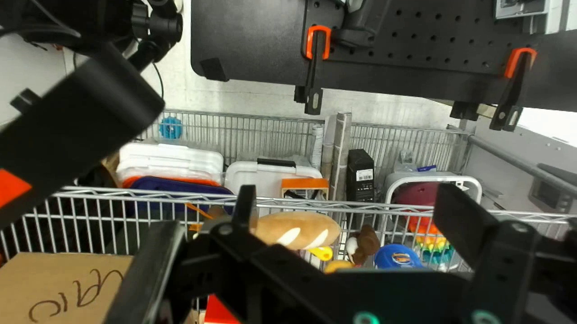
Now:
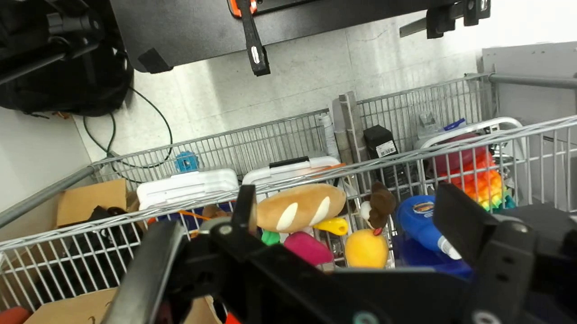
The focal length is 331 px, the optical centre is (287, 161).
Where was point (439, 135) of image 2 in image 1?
[413, 175]
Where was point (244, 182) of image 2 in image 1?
[230, 169]
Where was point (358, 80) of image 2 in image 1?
[356, 101]
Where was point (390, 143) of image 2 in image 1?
[370, 171]
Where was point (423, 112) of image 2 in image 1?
[404, 150]
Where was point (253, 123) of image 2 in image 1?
[248, 112]
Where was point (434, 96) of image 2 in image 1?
[418, 139]
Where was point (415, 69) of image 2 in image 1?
[409, 106]
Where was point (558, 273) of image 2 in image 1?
on the gripper
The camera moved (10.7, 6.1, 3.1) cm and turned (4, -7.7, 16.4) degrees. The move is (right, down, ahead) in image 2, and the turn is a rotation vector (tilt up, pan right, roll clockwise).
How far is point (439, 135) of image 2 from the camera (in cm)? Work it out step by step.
In image 1: (413, 175)
Lens distortion: small
Without the rotation = (413, 175) rotated by (-4, 7.7, -16.4) degrees = (469, 154)
Shift in x = 469 − 439 = 30 px
Pixels from centre = 469 − 287 = 182 px
Depth = (focal length × move right − pixels from centre × move ahead) / shift = (331 × 10.7 − 182 × 3.1) / 30 = (3541.7 − 564.2) / 30 = 2977.5 / 30 = 99.2 cm
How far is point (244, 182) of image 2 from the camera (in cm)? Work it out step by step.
In image 1: (230, 169)
Lens distortion: small
Without the rotation = (230, 169) rotated by (-4, 7.7, -16.4) degrees = (282, 201)
Shift in x = 282 − 244 = 38 px
Pixels from centre = 282 − 287 = -5 px
Depth = (focal length × move right − pixels from centre × move ahead) / shift = (331 × 10.7 − (-5) × 3.1) / 38 = (3541.7 − (-15.5)) / 38 = 3557.2 / 38 = 93.6 cm
